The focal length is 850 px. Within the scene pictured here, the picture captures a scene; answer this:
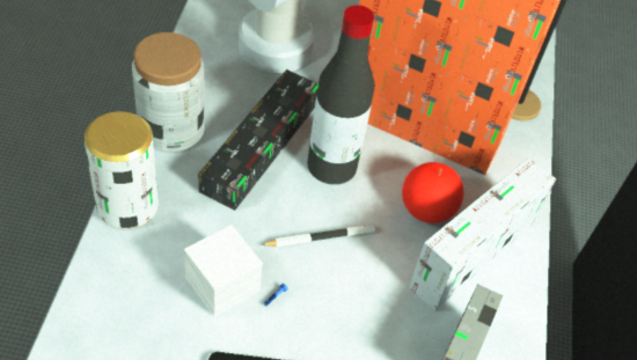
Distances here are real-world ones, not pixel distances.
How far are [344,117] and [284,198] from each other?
5.16 inches

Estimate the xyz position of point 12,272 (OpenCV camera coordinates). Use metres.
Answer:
(-0.593, 0.180, 1.668)

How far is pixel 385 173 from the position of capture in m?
1.017

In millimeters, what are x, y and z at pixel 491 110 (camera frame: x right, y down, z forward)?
(193, -78, 952)

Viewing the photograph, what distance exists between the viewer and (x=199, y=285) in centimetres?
86.8

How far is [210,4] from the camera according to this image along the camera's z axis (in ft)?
3.835

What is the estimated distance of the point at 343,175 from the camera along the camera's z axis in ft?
3.238

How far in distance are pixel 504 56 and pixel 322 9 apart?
14.35 inches

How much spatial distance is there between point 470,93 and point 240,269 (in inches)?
12.77

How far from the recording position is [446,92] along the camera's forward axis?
0.964 meters

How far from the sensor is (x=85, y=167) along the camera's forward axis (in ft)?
6.048

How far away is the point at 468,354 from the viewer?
78.9 cm

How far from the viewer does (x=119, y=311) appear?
86.8cm

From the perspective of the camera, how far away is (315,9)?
1.184m

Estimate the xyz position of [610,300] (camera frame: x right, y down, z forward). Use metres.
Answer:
(0.525, 0.216, 1.516)
